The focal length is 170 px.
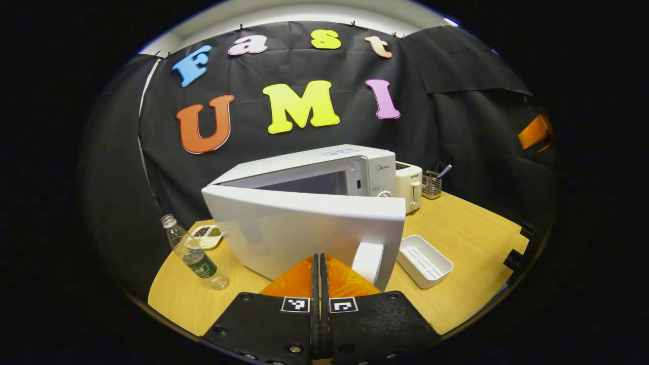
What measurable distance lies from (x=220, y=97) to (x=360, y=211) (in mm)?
825

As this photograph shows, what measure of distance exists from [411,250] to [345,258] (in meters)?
0.262

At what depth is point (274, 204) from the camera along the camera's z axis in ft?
0.522

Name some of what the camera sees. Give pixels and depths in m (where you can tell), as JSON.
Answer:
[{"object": "empty white tray", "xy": [423, 259], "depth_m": 0.273}, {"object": "plastic water bottle", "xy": [195, 253]}, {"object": "white handle", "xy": [367, 261], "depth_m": 0.114}, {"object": "small dish", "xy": [205, 235], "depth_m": 0.440}, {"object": "white microwave", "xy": [324, 170], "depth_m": 0.320}]

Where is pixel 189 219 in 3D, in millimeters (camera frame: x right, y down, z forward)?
(-685, 202, 604)

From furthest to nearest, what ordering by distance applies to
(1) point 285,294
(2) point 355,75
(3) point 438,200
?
(2) point 355,75, (3) point 438,200, (1) point 285,294

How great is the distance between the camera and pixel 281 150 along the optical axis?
70.5 centimetres

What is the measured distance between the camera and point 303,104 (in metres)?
0.682

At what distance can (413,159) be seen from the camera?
0.841 metres

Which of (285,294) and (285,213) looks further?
(285,213)

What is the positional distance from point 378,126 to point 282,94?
0.523 metres

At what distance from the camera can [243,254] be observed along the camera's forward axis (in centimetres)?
26.8

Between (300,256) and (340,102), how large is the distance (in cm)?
79.8

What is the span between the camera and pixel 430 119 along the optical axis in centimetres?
78.9

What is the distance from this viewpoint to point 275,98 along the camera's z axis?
63.7 cm

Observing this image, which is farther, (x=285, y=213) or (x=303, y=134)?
(x=303, y=134)

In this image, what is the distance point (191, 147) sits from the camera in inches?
21.50

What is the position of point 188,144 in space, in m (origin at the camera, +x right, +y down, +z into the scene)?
(-0.623, -0.215, 0.535)
